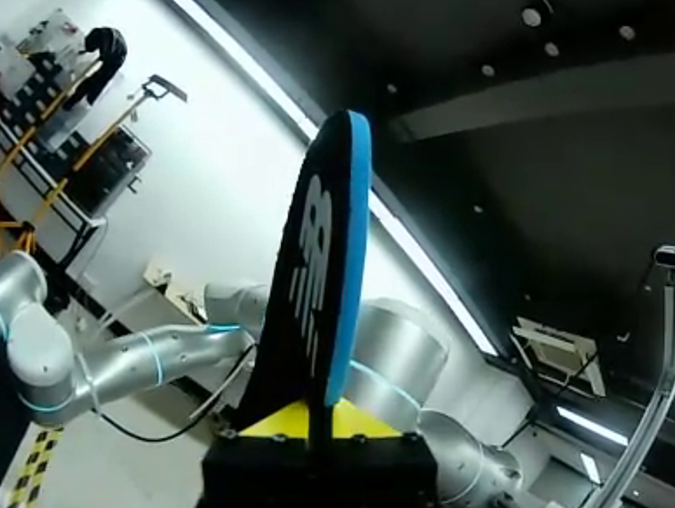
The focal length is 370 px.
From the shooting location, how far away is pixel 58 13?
84.20 inches

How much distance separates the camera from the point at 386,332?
1.218 ft

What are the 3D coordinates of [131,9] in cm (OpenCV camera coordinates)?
(-187.6, -233.1, 248.0)

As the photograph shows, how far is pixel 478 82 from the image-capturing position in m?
2.10

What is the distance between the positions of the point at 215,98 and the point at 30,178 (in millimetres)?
1796

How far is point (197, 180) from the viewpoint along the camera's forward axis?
2870 millimetres

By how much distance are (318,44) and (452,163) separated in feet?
5.48

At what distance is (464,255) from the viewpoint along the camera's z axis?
372.7 cm

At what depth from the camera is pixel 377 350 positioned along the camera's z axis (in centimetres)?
36.1

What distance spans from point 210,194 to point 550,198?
9.372ft

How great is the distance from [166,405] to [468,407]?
147.04 inches

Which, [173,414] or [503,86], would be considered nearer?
[503,86]

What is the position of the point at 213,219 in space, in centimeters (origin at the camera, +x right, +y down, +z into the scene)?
(-103.2, -29.9, 295.1)

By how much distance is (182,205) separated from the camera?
2833 mm

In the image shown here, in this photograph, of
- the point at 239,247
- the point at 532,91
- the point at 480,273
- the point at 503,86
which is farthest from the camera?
the point at 480,273

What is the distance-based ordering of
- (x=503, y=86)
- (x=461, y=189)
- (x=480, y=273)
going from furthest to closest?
(x=480, y=273)
(x=461, y=189)
(x=503, y=86)

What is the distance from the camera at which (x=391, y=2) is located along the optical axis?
7.288 ft

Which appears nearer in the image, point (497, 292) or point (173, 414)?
point (173, 414)

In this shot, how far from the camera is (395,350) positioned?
14.21 inches

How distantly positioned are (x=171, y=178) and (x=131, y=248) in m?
0.67

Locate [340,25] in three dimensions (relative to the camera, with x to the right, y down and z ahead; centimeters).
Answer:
(5.7, -199.7, 277.1)

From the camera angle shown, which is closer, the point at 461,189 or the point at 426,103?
the point at 426,103

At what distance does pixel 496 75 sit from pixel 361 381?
88.81 inches
